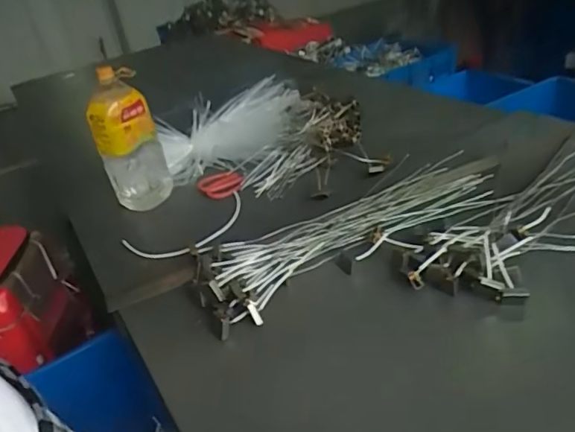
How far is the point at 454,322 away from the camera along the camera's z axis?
689mm

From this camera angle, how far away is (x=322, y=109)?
3.930ft

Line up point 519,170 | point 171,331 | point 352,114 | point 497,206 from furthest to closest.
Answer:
1. point 352,114
2. point 519,170
3. point 497,206
4. point 171,331

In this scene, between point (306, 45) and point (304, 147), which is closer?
point (304, 147)

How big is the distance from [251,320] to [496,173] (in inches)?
24.32

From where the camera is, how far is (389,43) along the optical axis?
2750mm

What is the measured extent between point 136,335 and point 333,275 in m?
0.31

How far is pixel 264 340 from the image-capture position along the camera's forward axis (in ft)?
2.35

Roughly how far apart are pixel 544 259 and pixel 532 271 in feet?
0.13

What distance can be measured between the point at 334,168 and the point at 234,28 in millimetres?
1644

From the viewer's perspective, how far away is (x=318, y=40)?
8.020ft

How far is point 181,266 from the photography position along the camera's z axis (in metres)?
0.89

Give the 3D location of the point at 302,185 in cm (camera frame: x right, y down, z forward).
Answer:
(3.0, -6.5, 107.0)

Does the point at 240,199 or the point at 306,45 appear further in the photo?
the point at 306,45

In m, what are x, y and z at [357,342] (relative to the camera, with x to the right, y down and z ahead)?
(0.094, 0.172, 0.695)

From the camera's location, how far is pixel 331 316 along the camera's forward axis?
736mm

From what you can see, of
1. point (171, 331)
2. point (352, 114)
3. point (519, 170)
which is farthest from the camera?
point (352, 114)

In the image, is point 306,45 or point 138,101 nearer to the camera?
point 138,101

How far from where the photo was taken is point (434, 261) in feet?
2.50

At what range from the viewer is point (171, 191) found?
1.13 m

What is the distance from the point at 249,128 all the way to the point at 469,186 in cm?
50.9

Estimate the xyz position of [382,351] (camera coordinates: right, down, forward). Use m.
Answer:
(0.125, 0.179, 0.676)

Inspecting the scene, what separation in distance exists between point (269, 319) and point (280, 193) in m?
0.37
